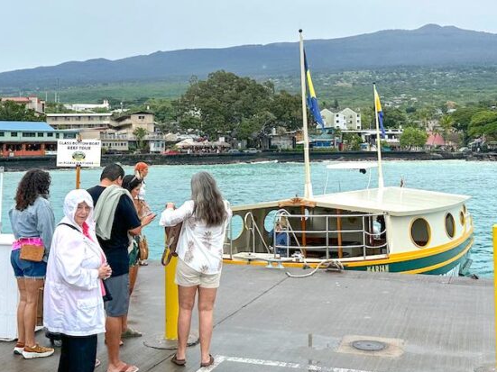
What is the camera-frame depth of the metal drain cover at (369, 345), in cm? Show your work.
Edges: (349, 345), (388, 345)
Real size across the view ≈ 38.3 cm
Size in the image = 388 - 349 = 39 px
Focal length ≈ 750 px
Depth = focal length · real size / size in the image = 750 · 38.3 / 39 = 736.5 cm
